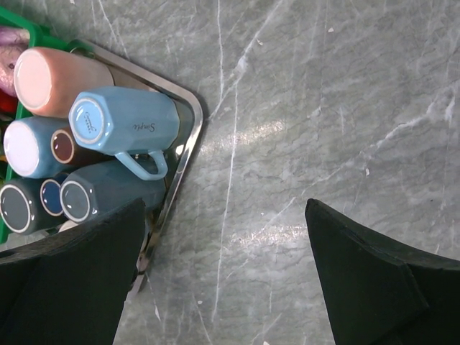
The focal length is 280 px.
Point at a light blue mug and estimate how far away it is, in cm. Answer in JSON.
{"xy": [120, 122], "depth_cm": 28.8}
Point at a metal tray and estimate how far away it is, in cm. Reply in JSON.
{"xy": [177, 154], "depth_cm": 38.3}
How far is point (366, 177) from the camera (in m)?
0.300
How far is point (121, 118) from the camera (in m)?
0.290
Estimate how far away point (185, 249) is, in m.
0.405
